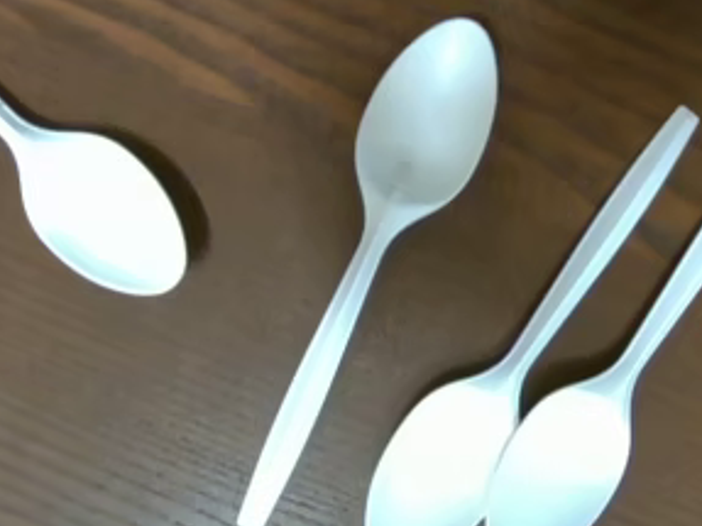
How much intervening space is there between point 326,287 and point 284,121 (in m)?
0.054

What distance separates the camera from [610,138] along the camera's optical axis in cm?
24.7

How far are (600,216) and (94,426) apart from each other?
171 millimetres

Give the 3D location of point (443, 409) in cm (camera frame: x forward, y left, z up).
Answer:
(23.5, -2.8, -4.4)

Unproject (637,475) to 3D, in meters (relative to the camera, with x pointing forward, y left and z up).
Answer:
(0.240, -0.090, -0.067)

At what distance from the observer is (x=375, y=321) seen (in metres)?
0.248

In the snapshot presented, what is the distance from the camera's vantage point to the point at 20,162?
0.250 m

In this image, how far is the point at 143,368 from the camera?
252mm

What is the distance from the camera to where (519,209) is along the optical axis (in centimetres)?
24.8

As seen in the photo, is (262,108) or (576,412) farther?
(262,108)

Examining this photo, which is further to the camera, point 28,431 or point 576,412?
point 28,431

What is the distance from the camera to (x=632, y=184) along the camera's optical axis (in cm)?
24.5

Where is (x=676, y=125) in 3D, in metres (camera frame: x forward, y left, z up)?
(0.246, -0.103, 0.043)

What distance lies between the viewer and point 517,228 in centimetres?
24.7

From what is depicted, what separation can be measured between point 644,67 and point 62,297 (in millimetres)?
196

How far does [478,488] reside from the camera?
23.1 cm

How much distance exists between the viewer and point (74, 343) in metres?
0.254

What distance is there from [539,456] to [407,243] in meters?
0.077

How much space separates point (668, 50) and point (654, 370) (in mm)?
102

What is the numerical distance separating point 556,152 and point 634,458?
0.099m

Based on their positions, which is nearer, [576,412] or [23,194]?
[576,412]
